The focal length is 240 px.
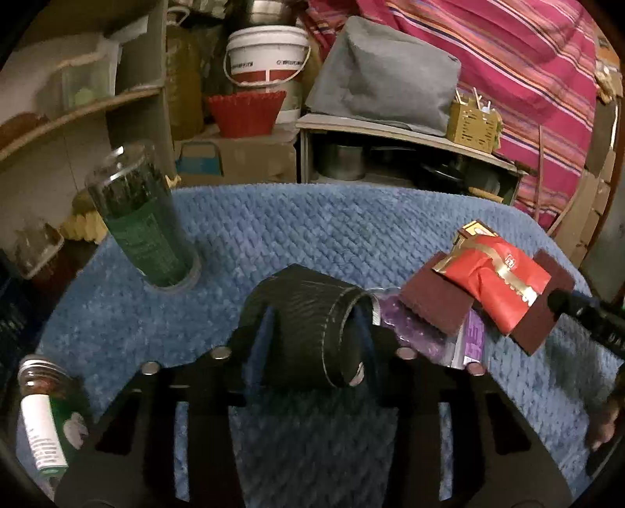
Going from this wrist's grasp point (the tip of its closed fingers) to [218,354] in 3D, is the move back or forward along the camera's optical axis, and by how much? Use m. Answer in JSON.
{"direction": "back", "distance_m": 0.055}

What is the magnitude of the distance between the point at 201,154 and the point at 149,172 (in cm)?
51.0

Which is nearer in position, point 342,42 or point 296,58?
point 342,42

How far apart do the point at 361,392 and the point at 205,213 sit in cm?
25.1

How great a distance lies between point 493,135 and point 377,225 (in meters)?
0.66

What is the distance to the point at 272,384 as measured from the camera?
0.12 metres

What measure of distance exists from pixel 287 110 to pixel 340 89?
0.20 metres

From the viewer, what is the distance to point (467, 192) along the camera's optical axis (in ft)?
2.09

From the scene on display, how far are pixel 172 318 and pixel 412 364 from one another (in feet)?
0.58

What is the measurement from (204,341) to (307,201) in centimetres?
19.8

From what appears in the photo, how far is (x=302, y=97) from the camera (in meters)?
0.76

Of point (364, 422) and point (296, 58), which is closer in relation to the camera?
point (364, 422)

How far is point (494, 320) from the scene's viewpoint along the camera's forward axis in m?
0.15

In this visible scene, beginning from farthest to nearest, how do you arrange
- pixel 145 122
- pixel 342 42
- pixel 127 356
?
1. pixel 342 42
2. pixel 145 122
3. pixel 127 356

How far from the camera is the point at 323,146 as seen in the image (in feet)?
2.37

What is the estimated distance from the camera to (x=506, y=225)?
0.944 feet

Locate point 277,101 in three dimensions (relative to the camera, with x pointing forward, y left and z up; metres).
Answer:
(0.561, 0.096, 0.400)

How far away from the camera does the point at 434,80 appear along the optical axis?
0.51 meters

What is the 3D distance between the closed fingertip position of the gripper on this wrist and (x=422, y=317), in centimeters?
8.5

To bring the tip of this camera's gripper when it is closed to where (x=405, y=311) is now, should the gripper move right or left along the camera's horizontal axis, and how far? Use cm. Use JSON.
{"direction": "right", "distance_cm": 7.3}

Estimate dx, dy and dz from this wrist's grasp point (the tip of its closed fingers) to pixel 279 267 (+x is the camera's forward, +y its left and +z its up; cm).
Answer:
(8.5, 2.9, 1.8)

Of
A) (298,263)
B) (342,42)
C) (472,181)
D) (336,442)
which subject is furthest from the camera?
(472,181)

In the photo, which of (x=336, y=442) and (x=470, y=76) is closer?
(x=336, y=442)

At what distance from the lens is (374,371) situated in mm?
74

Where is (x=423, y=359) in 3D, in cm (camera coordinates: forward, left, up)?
(7.3, -3.9, -3.9)

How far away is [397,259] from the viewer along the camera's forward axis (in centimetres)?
22.6

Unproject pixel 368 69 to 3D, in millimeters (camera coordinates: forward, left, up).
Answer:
(559, -168, 535)
